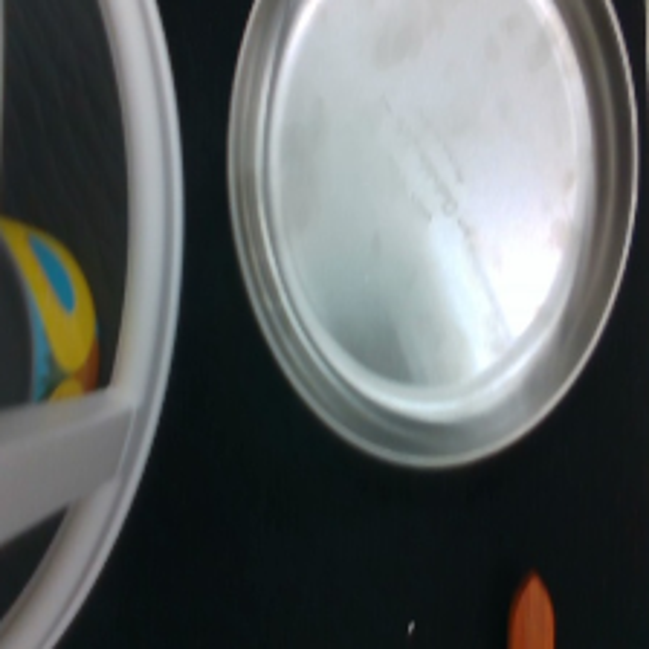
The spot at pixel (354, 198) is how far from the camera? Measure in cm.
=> 30
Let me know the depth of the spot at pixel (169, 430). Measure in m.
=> 0.30
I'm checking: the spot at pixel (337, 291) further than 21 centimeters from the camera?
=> yes
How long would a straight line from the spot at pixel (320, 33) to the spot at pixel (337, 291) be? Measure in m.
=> 0.07
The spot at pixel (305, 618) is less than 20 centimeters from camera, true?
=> no
